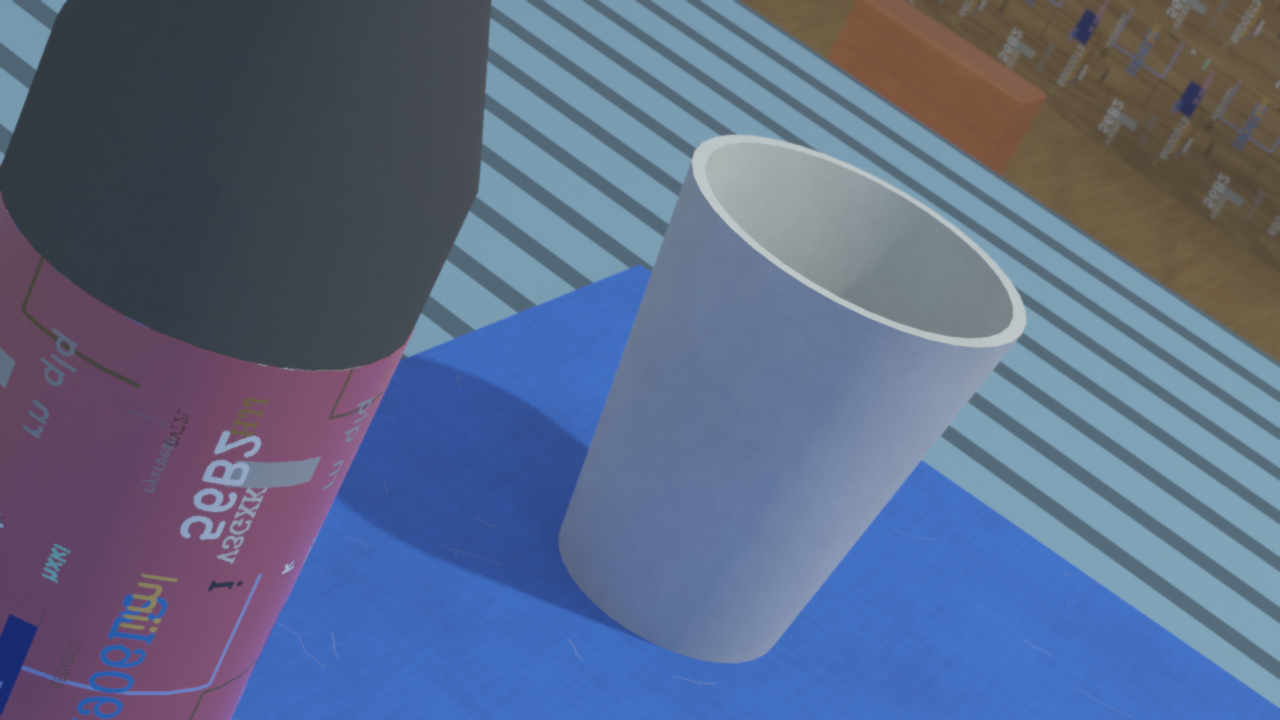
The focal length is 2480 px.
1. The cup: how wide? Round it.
Probably around 7 cm.
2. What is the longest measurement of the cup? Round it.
Probably 11 cm.
